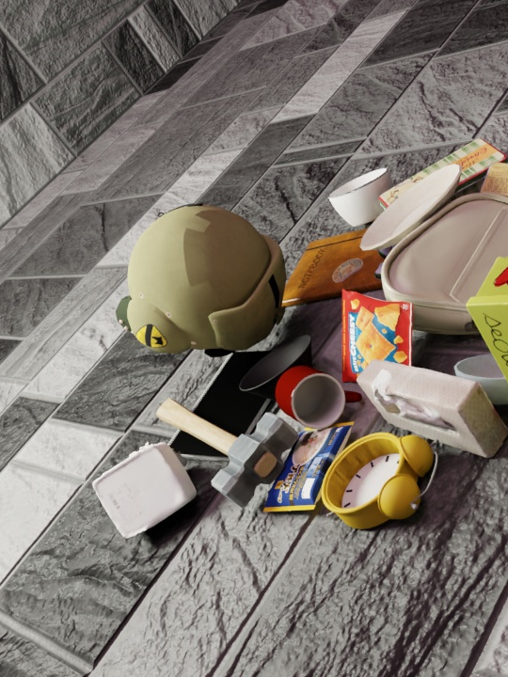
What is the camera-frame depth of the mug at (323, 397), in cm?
114.9
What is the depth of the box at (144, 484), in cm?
120.4
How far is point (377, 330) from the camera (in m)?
1.126
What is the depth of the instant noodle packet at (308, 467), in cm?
109.2
